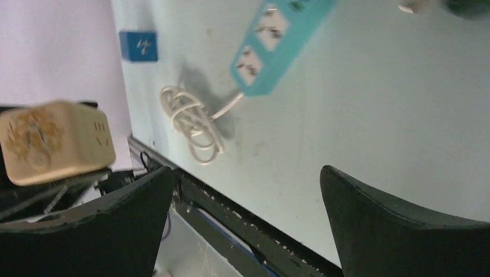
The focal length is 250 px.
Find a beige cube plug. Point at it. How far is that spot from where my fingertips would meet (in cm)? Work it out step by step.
Where the fingertips would meet: at (245, 168), depth ≈ 14.9 cm
Beige cube plug: at (56, 144), depth ≈ 18.5 cm
Ahead = object depth − fingertip depth = 18.5 − 14.9 = 3.6 cm
Right of the fingertips ≈ -14.2 cm
Down from the fingertips ≈ -1.4 cm
Total distance = √(ahead² + right² + down²) = √(3.6² + (-14.2)² + (-1.4)²) = 14.7 cm
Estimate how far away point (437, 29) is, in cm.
16.8
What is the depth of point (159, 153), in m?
0.652
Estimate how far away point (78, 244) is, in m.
0.068
